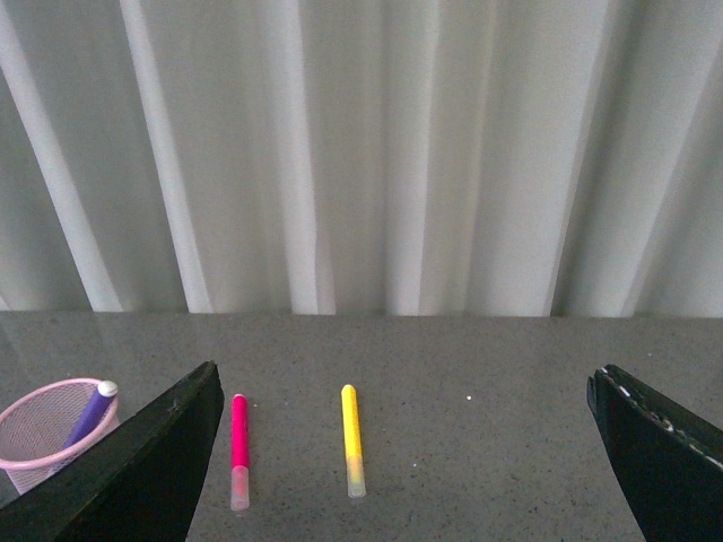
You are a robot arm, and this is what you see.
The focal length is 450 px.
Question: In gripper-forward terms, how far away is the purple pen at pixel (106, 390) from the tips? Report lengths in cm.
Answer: 19.8 cm

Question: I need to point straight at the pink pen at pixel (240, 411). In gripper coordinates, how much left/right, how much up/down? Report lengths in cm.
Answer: left: 13.9 cm / down: 29.5 cm

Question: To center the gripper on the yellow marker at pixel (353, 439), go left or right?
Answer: left

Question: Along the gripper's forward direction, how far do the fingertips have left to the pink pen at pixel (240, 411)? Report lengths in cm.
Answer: 26.6 cm

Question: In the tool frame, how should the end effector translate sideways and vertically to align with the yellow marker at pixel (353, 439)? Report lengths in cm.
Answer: left: 1.8 cm / down: 29.3 cm

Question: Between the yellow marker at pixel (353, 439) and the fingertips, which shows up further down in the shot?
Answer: the yellow marker at pixel (353, 439)

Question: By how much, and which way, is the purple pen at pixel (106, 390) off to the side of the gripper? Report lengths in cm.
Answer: left: 22.2 cm

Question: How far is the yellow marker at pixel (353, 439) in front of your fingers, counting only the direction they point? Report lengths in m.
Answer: 0.228 m

